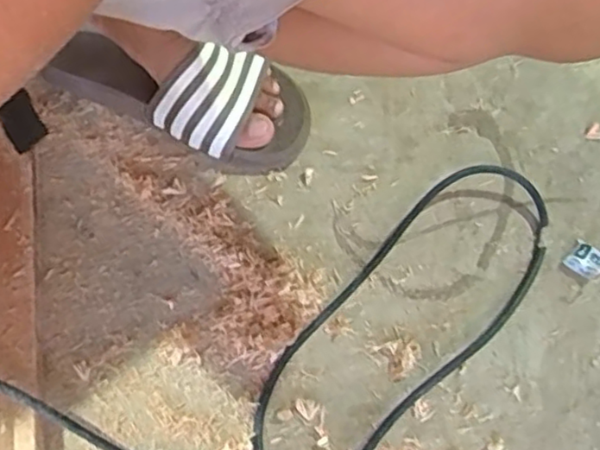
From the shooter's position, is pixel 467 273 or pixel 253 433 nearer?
pixel 253 433

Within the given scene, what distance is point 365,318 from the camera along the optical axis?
506 mm

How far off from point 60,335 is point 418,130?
0.35 m

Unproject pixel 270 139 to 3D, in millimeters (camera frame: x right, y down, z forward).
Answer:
(-25, -74, 562)

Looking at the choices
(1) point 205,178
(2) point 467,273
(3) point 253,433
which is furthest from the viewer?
(1) point 205,178

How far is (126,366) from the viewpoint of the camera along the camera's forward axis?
50.1 centimetres

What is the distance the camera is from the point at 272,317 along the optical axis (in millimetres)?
505

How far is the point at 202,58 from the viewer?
531 mm

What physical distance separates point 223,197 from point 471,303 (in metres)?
0.23

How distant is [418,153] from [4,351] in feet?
1.22

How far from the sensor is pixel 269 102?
1.888 ft

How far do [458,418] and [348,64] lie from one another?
0.28 m

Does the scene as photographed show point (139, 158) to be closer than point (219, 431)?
No

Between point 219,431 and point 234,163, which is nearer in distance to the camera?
point 219,431

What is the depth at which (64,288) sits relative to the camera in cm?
53.4

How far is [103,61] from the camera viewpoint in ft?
1.88

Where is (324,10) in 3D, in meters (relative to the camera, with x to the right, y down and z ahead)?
(0.011, -0.096, 0.291)

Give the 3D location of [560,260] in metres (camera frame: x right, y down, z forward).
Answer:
(0.211, 0.029, 0.521)

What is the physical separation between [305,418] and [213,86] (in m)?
0.28

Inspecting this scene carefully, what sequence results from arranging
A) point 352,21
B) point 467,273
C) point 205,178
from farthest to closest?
1. point 205,178
2. point 467,273
3. point 352,21

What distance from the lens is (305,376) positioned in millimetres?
489

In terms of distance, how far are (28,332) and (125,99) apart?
0.717 feet

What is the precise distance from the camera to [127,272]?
1.760ft
